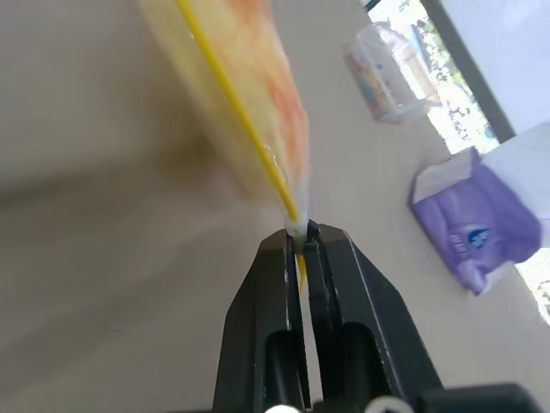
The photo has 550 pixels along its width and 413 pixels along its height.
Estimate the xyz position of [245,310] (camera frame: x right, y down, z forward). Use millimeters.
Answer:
(-5, 21, 68)

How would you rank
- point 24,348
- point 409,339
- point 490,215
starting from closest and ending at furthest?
point 409,339 → point 24,348 → point 490,215

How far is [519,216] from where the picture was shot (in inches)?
10.94

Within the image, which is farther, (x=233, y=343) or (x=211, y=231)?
(x=211, y=231)

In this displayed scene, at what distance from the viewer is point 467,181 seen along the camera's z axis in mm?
277

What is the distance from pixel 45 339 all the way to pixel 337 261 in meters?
0.077

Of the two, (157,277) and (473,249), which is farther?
(473,249)

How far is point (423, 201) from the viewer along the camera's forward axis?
0.948 ft

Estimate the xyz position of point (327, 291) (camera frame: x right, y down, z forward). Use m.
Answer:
(0.012, 0.017, 0.071)

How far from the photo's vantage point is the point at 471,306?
0.331 m

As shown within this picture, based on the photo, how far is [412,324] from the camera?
63 millimetres

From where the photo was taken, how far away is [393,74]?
1.199 feet

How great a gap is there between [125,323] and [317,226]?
63 mm

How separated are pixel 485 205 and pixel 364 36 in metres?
0.211

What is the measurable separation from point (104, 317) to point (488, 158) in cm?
31.5

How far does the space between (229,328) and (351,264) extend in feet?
0.095

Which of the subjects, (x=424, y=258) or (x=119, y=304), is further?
(x=424, y=258)

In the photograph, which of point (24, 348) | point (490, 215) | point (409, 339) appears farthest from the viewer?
point (490, 215)

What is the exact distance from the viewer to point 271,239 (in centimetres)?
9.1

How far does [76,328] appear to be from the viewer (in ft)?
0.301

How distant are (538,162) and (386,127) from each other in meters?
0.136

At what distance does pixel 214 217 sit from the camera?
140mm

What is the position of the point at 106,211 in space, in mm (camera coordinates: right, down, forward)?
(-53, 1, 110)
